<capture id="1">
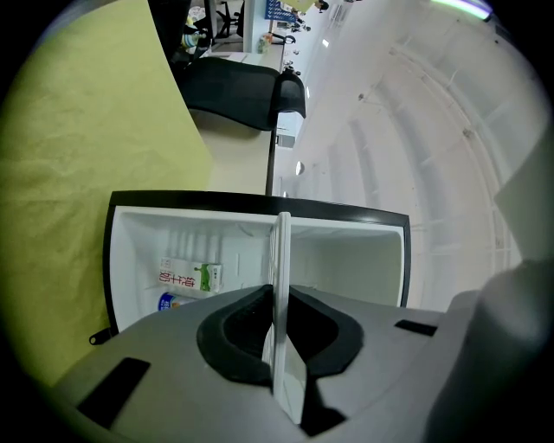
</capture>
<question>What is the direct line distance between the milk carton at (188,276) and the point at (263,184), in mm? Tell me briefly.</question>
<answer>My estimate is 460 millimeters.</answer>
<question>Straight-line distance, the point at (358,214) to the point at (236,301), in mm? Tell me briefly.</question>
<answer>It comes to 162 millimeters.</answer>
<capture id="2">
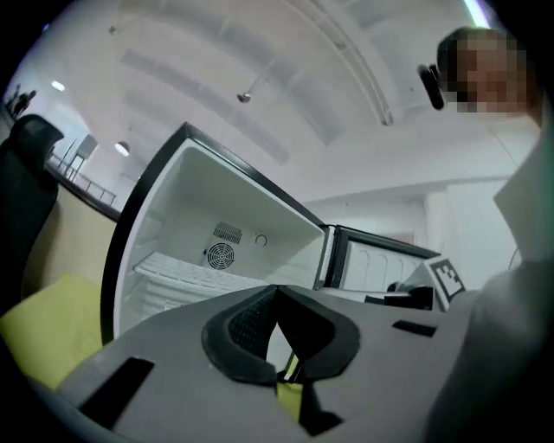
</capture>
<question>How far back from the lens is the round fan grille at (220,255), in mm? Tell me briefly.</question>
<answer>About 363 millimeters.</answer>
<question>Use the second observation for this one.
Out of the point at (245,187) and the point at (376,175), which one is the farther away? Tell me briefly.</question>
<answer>It would be the point at (376,175).</answer>
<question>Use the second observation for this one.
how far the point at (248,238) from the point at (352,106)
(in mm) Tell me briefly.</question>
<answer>Roughly 2668 millimeters in a straight line.</answer>
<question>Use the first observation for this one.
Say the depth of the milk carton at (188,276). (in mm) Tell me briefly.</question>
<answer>Its depth is about 188 millimeters.</answer>
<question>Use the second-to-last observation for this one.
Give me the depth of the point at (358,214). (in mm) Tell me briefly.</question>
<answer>151 millimeters.</answer>
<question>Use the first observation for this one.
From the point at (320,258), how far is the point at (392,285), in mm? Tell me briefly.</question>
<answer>201 millimeters or so.</answer>
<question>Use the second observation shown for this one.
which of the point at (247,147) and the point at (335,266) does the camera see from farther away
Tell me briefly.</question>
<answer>the point at (247,147)</answer>
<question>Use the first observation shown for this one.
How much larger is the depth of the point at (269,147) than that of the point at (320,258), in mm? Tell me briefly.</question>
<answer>Something like 262 millimeters.</answer>
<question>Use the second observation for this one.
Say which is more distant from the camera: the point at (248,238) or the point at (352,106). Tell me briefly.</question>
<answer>My answer is the point at (352,106).</answer>
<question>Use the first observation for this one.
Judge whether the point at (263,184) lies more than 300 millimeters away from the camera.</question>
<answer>Yes</answer>
